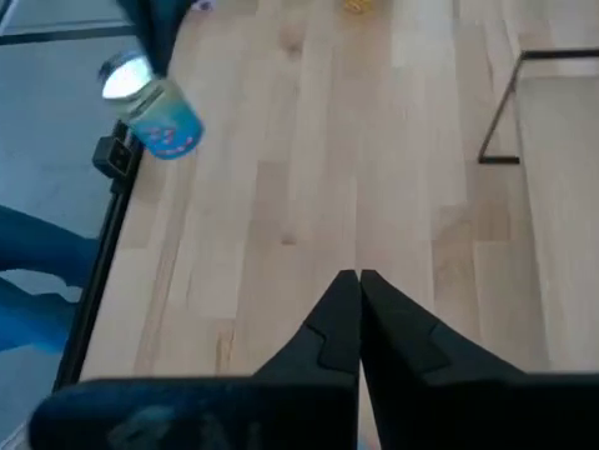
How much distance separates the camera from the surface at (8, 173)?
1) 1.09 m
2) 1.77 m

2

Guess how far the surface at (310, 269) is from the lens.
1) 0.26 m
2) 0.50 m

2

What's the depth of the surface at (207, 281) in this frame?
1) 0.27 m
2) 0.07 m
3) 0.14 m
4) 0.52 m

4

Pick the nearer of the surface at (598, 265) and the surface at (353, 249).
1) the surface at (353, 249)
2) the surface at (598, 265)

2

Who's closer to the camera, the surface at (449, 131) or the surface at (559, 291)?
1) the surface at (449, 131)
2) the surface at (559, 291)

2

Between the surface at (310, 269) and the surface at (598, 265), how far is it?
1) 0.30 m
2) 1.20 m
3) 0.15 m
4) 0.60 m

1

